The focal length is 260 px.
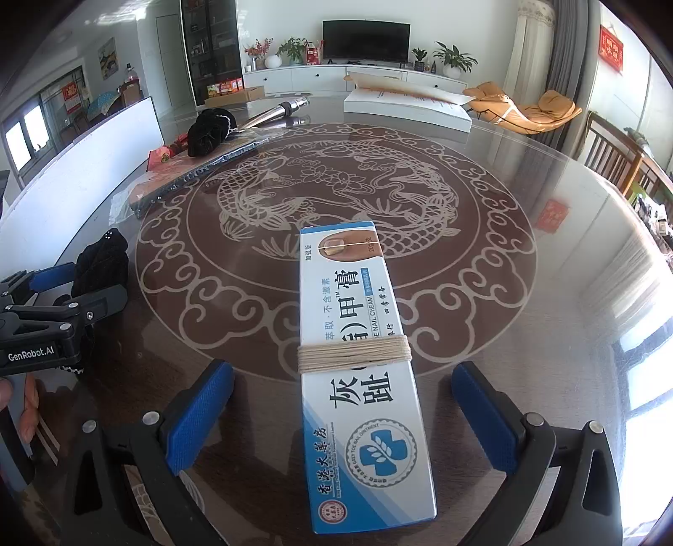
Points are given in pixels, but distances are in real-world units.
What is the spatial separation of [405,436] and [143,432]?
86mm

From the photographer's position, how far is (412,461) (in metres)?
0.068

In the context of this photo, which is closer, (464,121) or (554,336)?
(554,336)

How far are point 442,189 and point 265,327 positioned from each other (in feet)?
0.612

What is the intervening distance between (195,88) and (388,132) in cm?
366.4

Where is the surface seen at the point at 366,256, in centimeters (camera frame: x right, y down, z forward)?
(1.2, -1.5, 12.3)

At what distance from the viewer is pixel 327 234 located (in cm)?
13.4

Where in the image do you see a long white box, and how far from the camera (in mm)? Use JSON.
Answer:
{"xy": [406, 103], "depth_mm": 322}

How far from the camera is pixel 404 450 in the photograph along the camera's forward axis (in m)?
0.071

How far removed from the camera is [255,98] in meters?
2.148

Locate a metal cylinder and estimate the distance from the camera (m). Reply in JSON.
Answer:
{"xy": [274, 111], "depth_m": 0.318}

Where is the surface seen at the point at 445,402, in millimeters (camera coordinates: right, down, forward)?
(48, 53, 105)

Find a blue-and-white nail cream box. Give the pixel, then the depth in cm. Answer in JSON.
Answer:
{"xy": [362, 370], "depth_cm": 9.0}

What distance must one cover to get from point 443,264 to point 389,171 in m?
0.118

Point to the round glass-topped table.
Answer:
(547, 261)

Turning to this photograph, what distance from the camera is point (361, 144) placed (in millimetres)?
261

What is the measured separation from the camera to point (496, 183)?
0.735ft

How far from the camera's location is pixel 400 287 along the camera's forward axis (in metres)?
0.144

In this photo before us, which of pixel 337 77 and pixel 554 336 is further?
pixel 337 77

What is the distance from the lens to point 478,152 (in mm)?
272

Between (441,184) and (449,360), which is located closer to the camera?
(449,360)
